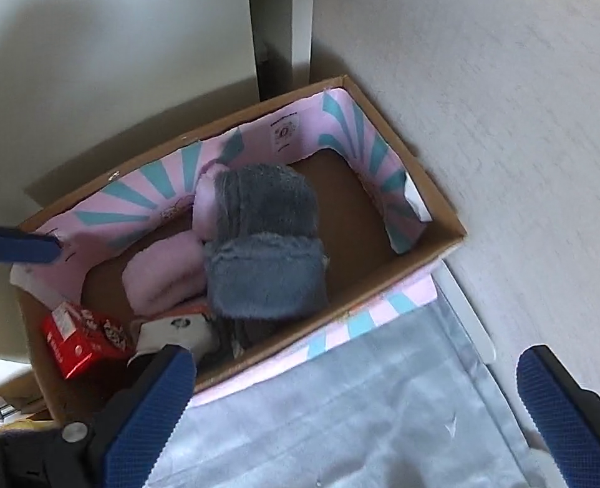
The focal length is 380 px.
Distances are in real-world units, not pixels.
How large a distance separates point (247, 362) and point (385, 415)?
0.458 ft

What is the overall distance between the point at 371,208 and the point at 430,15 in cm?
18.1

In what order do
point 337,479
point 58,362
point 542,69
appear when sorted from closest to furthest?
1. point 542,69
2. point 58,362
3. point 337,479

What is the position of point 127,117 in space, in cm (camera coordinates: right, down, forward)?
(-16.3, -11.5, 31.8)

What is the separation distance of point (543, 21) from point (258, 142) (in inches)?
9.21

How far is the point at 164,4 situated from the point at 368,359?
33.8cm

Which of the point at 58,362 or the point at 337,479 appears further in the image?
the point at 337,479

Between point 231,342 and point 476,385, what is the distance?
209 millimetres

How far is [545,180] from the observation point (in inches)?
7.05

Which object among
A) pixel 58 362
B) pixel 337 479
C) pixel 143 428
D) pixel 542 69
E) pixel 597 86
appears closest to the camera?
pixel 143 428

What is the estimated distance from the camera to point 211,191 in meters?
0.26

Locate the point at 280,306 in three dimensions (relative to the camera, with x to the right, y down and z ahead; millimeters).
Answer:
(-12, 37, 225)

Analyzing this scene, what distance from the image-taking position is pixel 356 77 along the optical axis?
311 mm

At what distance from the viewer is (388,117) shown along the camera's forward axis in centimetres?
29.8

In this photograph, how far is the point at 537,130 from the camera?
6.61 inches

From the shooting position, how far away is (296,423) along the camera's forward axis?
0.939 ft

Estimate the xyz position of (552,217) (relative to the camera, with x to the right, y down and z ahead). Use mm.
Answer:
(144, -15, 185)

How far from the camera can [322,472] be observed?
270 millimetres

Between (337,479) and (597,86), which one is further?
(337,479)

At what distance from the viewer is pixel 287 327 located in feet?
0.77

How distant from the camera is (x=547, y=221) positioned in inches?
7.49

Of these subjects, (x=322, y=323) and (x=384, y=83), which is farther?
(x=384, y=83)

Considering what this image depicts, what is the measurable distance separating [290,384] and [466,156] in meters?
0.22
